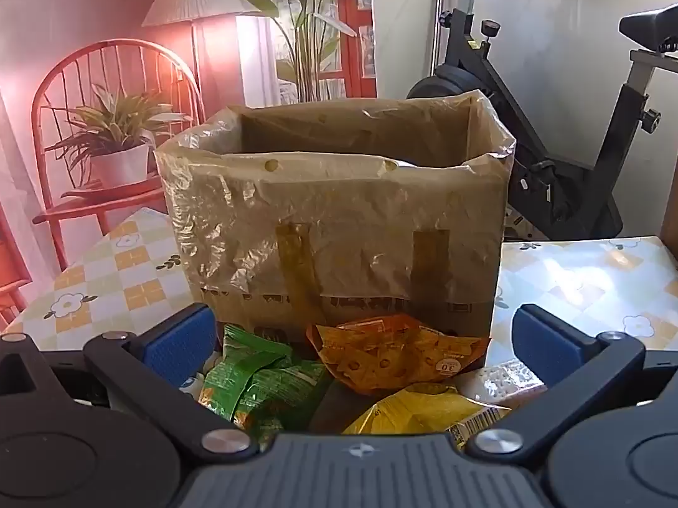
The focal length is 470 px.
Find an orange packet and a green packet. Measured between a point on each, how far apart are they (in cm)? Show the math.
Orange packet: pixel (396, 353), depth ≈ 32.8 cm
Green packet: pixel (259, 381), depth ≈ 34.4 cm
Gap in the image plane ≈ 11.2 cm
Depth gap = 34.4 - 32.8 = 1.6 cm
Total distance = √(gap in the image plane² + depth gap²) = √(11.2² + 1.6²) = 11.3 cm
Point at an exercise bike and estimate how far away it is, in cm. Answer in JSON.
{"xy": [581, 190], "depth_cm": 110.8}
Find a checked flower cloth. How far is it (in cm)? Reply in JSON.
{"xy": [116, 281], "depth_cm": 60.0}
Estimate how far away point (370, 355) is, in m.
0.327
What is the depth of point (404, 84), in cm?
171.2
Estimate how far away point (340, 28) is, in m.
1.156
